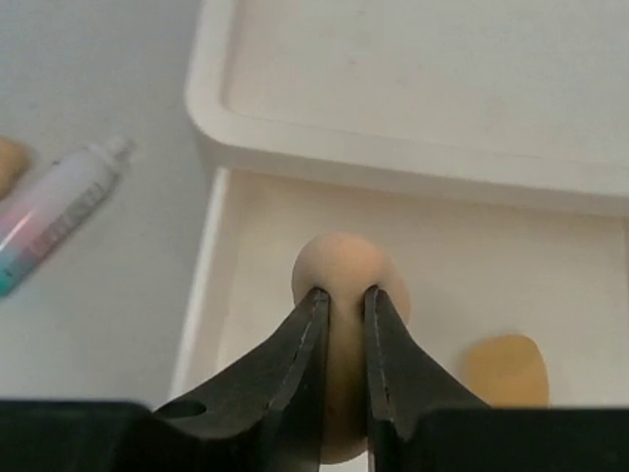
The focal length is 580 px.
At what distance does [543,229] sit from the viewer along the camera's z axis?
333mm

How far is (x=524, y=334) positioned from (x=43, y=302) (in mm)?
367

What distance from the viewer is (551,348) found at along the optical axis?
31.0 cm

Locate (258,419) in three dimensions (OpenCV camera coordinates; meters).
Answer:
(-0.006, 0.022, 0.070)

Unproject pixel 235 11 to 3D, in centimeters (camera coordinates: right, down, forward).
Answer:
(-3.6, -10.5, 27.5)

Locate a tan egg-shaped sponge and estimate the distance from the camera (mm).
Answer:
(347,263), 147 mm

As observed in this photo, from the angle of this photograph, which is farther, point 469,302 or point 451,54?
point 469,302

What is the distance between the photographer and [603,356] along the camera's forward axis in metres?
0.309

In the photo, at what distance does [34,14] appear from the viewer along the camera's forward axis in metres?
0.593

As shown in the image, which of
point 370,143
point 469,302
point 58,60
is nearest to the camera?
point 370,143

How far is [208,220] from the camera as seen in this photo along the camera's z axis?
0.865 feet

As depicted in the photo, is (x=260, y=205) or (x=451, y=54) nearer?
(x=451, y=54)

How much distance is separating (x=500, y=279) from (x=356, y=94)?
134mm

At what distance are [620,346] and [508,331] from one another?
0.217ft

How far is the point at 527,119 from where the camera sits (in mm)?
275

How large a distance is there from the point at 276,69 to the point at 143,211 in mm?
272

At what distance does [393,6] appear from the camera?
0.980ft

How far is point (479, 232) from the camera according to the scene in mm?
330
